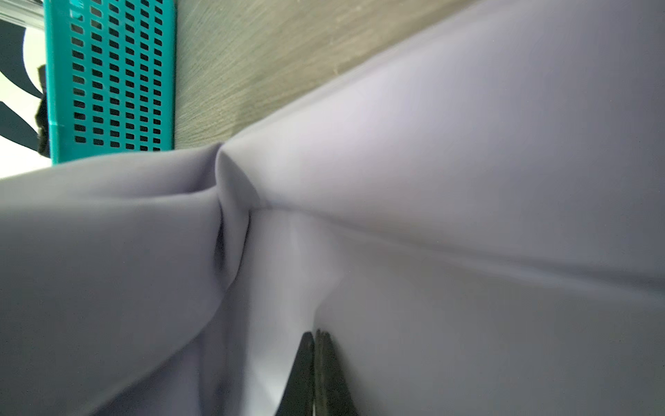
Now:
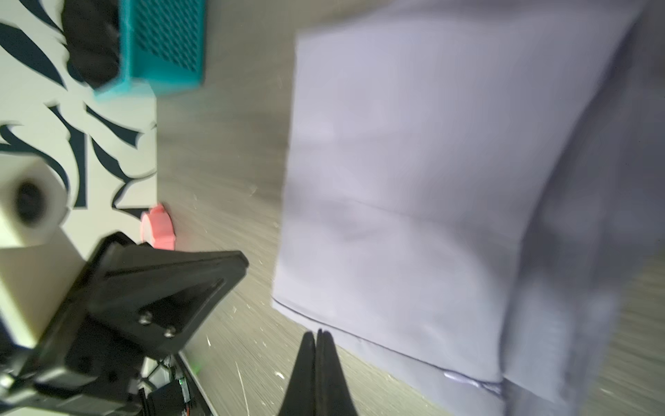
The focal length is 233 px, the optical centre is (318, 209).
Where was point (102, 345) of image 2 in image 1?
out of view
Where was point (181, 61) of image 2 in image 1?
[138, 144]
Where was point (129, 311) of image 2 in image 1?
out of view
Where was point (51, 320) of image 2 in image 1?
out of view
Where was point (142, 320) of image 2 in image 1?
out of view
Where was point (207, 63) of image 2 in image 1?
[177, 141]
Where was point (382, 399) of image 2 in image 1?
out of view
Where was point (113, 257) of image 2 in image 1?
out of view
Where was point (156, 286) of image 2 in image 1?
out of view
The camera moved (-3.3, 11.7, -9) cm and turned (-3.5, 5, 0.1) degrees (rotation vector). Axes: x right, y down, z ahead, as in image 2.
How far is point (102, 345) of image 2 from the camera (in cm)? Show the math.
Same point in image 1: out of view, so can't triangulate
Depth ~ 12.8 cm
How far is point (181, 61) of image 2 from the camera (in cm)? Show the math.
Same point in image 1: (138, 144)
Lens distortion: small, but non-square pixels can throw off triangulation
Depth ~ 34.3 cm
